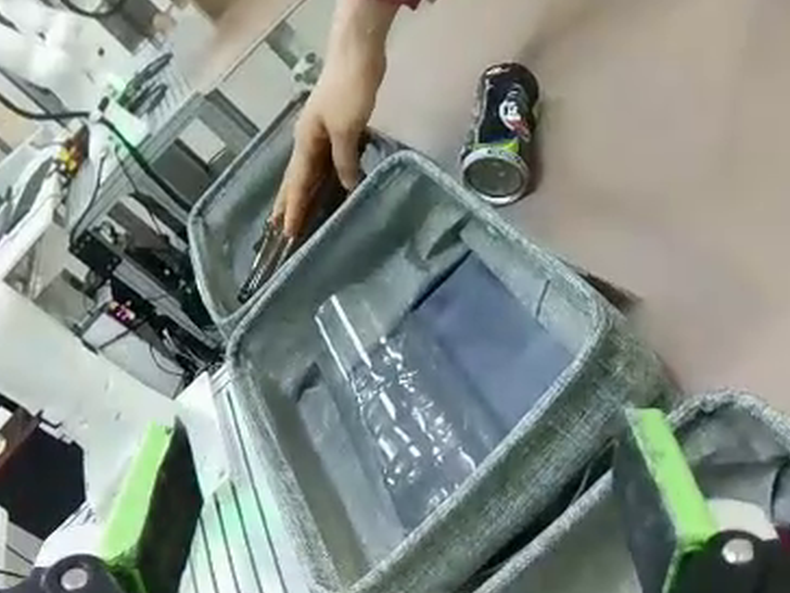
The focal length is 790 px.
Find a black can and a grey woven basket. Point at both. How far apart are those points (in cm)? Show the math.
Black can: at (495, 159), depth ≈ 62.7 cm
Grey woven basket: at (404, 229), depth ≈ 63.0 cm
Difference in the image plane ≈ 9.2 cm
Depth difference = 63.0 - 62.7 = 0.3 cm
Total distance = √(difference in the image plane² + depth difference²) = √(9.2² + 0.3²) = 9.2 cm
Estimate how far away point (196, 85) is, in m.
2.249
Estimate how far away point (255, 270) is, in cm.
83.8
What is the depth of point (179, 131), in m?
2.211
